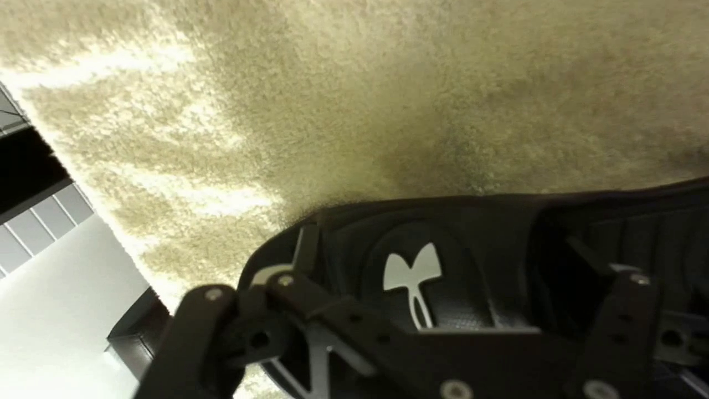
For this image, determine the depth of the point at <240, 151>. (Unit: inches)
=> The point at <240, 151> sits 8.6 in from the camera.
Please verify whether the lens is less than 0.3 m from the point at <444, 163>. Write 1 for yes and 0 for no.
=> 1
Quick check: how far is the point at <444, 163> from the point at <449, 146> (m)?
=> Between the point at <444, 163> and the point at <449, 146>, the distance is 0.010 m.
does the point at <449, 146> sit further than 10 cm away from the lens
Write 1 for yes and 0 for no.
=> 1
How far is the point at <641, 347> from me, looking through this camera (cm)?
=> The point at <641, 347> appears at a camera distance of 8.4 cm.
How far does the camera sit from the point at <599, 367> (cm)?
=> In this image, the depth of the point at <599, 367> is roughly 7.5 cm.
